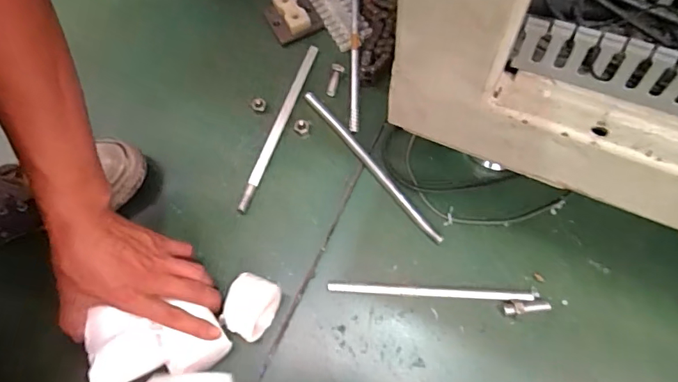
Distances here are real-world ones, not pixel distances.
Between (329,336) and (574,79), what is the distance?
1.112 feet

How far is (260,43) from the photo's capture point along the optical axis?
67.2cm

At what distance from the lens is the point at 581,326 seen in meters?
0.49

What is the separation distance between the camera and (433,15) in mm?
308

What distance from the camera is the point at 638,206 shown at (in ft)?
1.26

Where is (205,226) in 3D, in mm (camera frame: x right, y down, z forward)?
(-160, 42, 563)

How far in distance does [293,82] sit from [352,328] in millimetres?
322

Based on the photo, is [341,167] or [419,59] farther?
[341,167]

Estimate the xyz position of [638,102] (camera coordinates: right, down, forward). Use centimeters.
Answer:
(21.4, -6.4, 33.5)

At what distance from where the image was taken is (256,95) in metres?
0.63

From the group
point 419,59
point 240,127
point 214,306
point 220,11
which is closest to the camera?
point 419,59

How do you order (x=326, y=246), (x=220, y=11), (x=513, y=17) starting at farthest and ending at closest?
1. (x=220, y=11)
2. (x=326, y=246)
3. (x=513, y=17)

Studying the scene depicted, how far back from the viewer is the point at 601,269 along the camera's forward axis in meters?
0.51

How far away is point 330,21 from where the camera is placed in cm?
65.9

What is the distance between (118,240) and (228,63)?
321 millimetres

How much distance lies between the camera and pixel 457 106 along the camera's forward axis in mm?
379

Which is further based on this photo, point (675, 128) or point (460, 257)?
point (460, 257)

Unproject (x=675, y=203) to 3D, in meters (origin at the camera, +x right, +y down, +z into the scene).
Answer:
(0.259, 0.009, 0.360)

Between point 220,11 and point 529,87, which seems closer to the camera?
point 529,87

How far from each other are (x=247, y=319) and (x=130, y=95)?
0.37 metres

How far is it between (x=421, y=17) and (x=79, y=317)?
402mm

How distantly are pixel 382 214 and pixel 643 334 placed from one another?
0.30 m

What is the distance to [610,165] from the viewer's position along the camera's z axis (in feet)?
1.16
